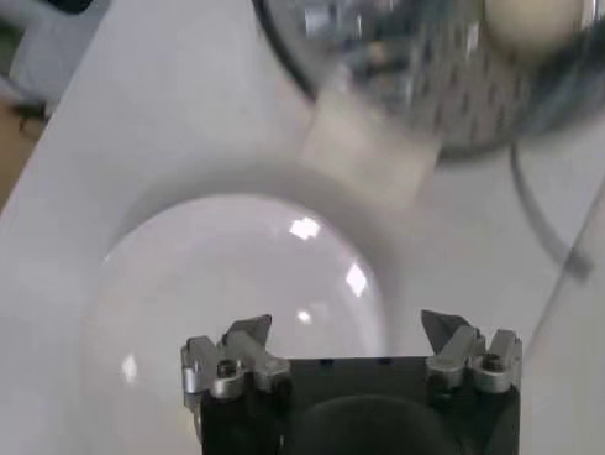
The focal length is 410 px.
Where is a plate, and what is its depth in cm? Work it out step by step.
Location: (237, 256)
Edge pixels: (81, 383), (348, 244)
Size in pixels = √((348 - 81)² + (383 - 244)²) = 301 px
Real size ≈ 30.4 cm
Distance from the camera = focal length × real size / size in pixels = 410 × 30.4 / 301 = 41.4 cm
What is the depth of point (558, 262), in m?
0.516
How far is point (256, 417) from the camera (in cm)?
13.2
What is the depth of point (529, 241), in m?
0.506
